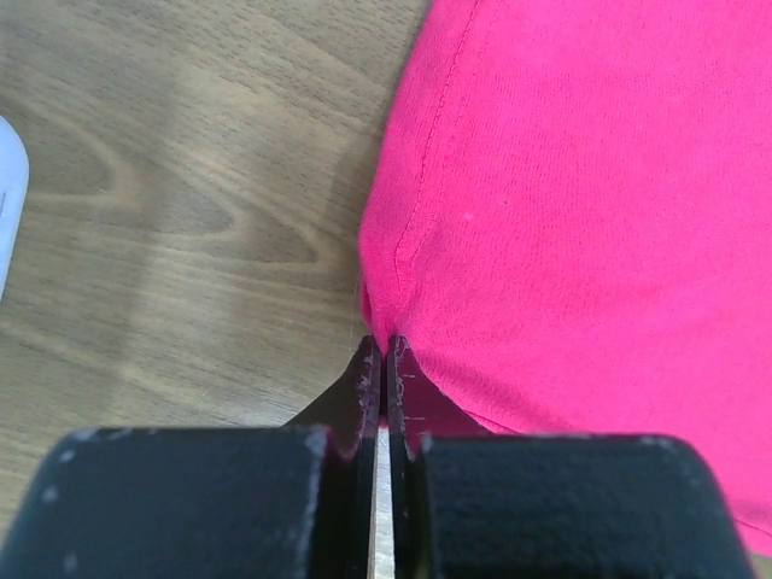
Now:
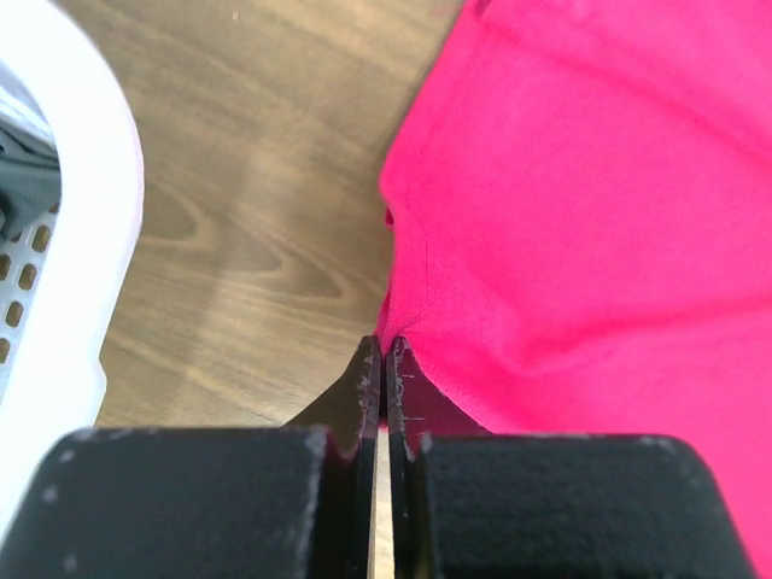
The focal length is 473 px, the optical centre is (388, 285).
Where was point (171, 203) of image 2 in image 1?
[73, 144]
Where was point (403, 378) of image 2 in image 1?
on the gripper
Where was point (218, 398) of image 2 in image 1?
[167, 401]
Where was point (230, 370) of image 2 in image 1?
[179, 365]
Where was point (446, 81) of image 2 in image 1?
out of view
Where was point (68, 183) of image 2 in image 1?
out of view
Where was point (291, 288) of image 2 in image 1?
[249, 253]
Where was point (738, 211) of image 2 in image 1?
out of view
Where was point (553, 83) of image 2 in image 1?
out of view
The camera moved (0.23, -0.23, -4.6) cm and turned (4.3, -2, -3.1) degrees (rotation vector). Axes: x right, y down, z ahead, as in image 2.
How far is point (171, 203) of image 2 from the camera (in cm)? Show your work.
Match in image 1: (73, 144)
Lens distortion: small
Without the rotation = (73, 144) rotated by (-4.3, 2, 3.1) degrees = (109, 169)
Parallax in x = 109 - 171 = -62 px
Pixels from centre = 109 - 388 = -279 px
Depth = (focal length * move right - pixels from centre * move ahead) / parallax = (473 * 0.23 - (-279) * (-4.6)) / (-62) = (108.79 - 1283.4) / (-62) = -1174.61 / (-62) = 18.9 cm
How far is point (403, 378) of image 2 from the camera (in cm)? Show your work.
Match in image 1: it moves with the camera, so can't triangulate
Depth by eye ≈ 10.5 cm
